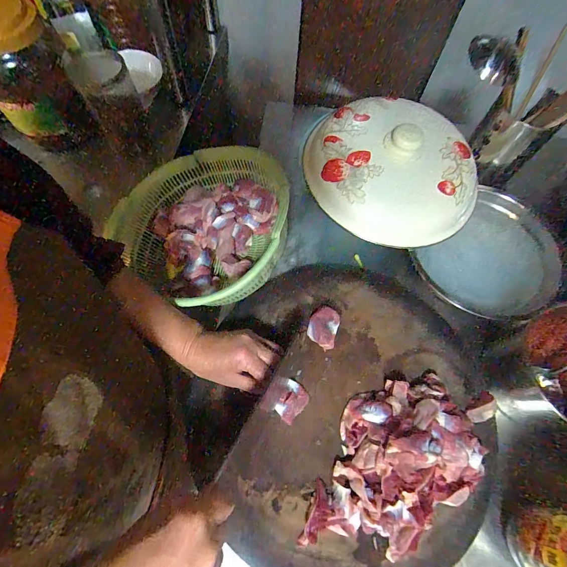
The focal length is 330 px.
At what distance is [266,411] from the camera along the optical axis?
412mm

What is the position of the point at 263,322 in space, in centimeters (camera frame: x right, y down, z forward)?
(-2.9, 5.5, 46.5)

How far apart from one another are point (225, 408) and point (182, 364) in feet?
0.25

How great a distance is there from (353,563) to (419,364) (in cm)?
24.5

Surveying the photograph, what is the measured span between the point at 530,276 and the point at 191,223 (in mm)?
566

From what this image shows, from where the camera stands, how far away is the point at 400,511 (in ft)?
1.18

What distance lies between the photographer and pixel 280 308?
0.48 m

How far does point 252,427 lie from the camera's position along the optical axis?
0.41m

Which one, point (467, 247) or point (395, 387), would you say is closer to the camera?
point (395, 387)

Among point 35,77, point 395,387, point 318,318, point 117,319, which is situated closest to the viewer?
point 117,319

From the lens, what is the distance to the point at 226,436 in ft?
1.30

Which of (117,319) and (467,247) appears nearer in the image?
(117,319)

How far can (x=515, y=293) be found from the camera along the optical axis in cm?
55.9

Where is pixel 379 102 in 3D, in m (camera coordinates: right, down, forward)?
(0.150, -0.284, 0.514)

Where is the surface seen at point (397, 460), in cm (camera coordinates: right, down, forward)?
(12.5, 19.4, 36.0)

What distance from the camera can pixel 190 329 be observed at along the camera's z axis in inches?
15.67

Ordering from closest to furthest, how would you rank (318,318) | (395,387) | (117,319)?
(117,319) → (395,387) → (318,318)

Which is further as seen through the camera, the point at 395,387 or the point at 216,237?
the point at 216,237

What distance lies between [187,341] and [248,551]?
0.24m

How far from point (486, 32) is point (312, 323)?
0.42 meters

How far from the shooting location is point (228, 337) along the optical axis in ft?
1.30

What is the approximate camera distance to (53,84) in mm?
528

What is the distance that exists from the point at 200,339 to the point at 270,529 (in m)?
0.23
